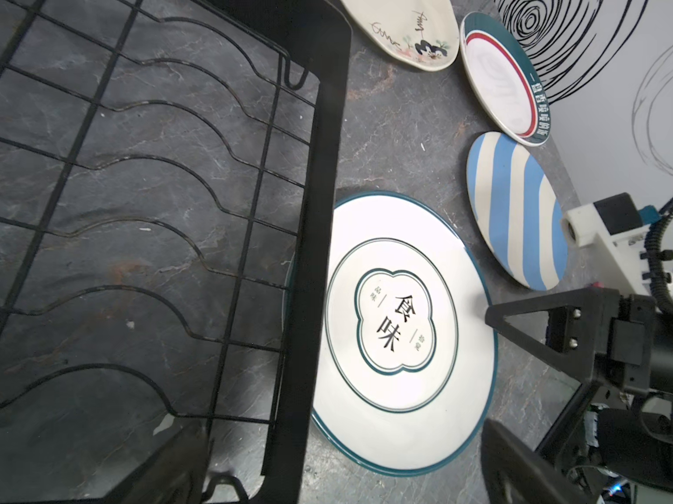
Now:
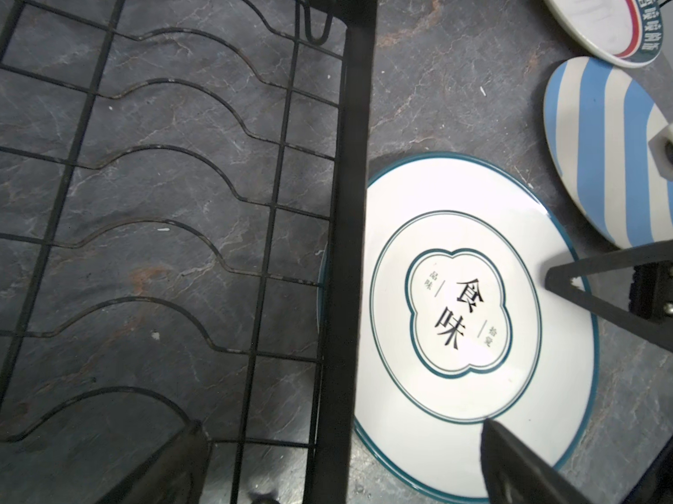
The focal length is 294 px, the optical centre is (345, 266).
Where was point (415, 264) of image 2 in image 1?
[364, 279]
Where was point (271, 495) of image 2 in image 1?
[229, 473]
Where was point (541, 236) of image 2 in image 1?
[461, 266]
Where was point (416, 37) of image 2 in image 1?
[373, 96]
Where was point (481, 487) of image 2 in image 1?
[407, 466]
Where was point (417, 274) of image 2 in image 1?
[364, 287]
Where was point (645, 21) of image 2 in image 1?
[539, 113]
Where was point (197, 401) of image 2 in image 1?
[166, 386]
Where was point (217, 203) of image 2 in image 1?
[197, 211]
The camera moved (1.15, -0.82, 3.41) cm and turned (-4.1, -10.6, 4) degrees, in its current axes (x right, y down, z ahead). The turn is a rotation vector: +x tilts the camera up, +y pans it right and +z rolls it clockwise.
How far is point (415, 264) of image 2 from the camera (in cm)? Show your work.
Same point in image 1: (364, 279)
Lens distortion: small
With the camera's turn undone = (364, 279) rotated by (4.1, 10.6, -4) degrees = (420, 255)
Disparity in y = 255 - 264 = -9 px, too small to triangulate
Estimated depth ≈ 20.0 cm
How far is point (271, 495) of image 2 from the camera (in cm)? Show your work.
Same point in image 1: (229, 473)
Lens distortion: small, but non-square pixels can throw off triangulation
Estimated depth ≈ 15.1 cm
